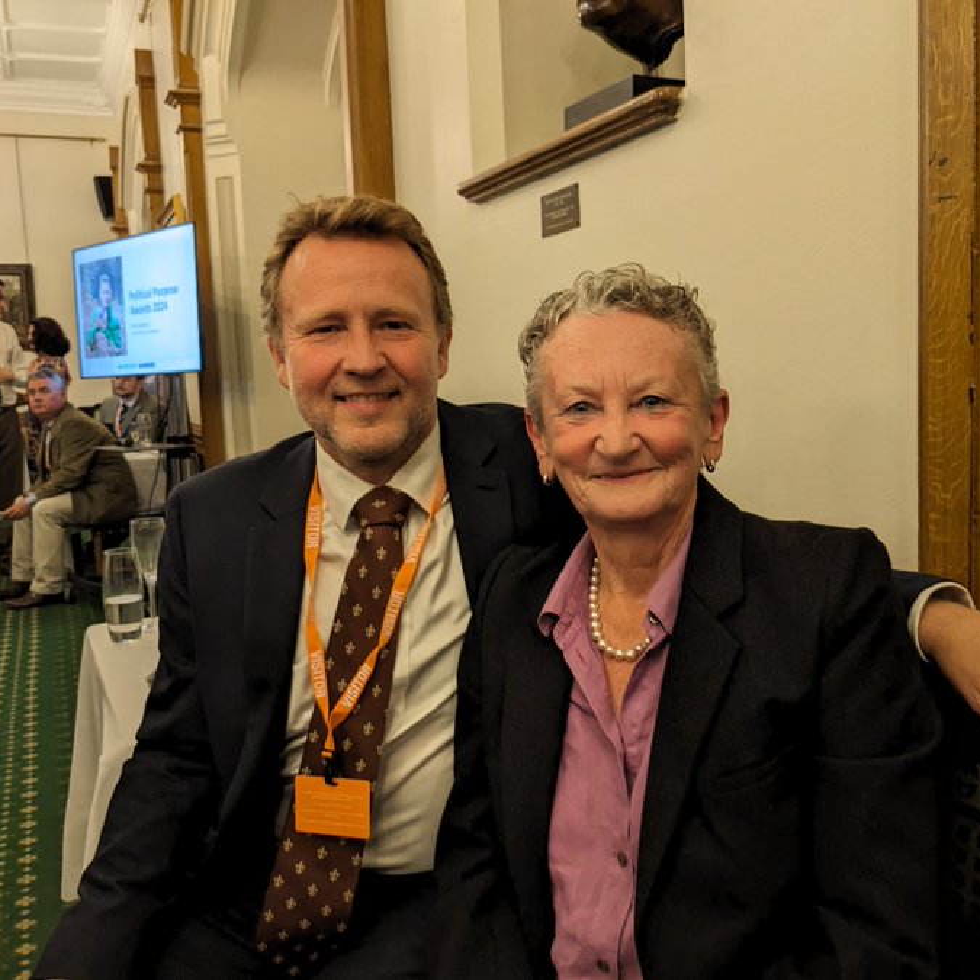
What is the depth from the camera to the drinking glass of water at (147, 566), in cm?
253.1
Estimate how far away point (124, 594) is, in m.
2.291
